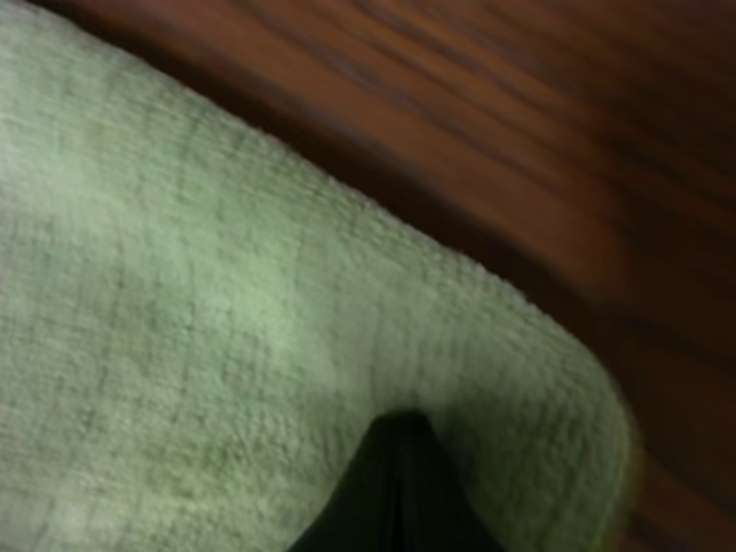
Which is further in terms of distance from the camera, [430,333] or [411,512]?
[430,333]

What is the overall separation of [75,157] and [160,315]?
34 mm

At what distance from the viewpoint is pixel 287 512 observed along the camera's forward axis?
0.316ft

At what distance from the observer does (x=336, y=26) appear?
3.99 inches

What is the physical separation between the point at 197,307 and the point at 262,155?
3.2cm

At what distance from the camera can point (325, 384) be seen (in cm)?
9.6

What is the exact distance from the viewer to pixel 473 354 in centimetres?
9.3

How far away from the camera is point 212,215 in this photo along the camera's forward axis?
0.096 meters

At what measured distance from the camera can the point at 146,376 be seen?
0.324ft

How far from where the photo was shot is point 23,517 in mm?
99

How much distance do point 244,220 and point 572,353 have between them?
67 millimetres

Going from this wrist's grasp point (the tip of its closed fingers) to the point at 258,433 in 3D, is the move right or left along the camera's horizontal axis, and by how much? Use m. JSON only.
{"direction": "left", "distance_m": 0.026}

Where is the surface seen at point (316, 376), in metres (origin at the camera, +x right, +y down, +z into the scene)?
(-0.010, 0.019, 0.096)

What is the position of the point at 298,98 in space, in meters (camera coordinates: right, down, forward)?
(-0.014, -0.036, 0.101)

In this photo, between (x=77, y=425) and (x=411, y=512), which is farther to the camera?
(x=77, y=425)

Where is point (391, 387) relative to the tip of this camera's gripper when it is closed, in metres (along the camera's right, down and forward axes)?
(-0.001, -0.013, 0.000)

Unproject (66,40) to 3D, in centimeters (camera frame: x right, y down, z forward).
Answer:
(-5.8, -4.5, 9.9)

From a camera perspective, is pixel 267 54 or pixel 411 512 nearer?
pixel 411 512

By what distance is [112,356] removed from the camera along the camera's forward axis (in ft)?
0.325

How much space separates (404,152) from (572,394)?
0.189 feet

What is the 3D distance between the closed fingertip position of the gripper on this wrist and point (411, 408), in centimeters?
1.0

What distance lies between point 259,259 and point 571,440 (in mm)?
68

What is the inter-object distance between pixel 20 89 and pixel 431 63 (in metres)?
0.079

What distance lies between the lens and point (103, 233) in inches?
3.88
